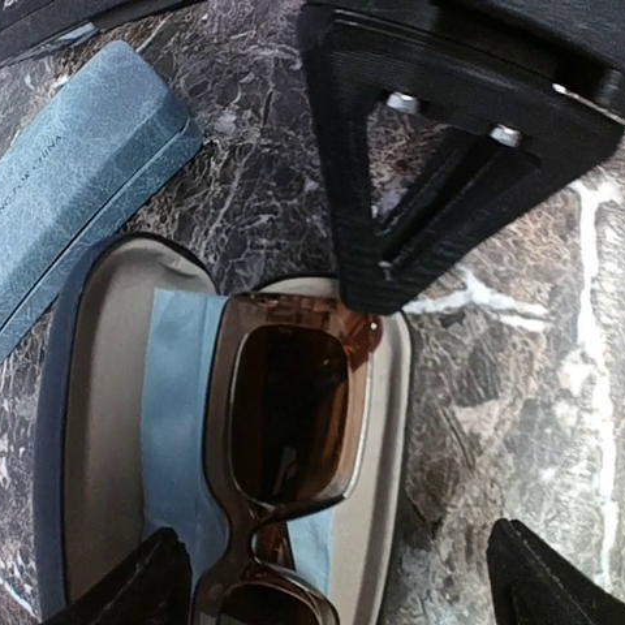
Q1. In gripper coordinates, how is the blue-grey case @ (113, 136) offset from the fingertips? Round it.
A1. left 8 centimetres, then up 9 centimetres, then forward 10 centimetres

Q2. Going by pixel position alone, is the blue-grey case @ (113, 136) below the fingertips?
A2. no

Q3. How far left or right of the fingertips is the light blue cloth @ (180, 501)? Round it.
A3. left 4 centimetres

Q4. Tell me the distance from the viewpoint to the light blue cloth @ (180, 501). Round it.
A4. ~11 centimetres

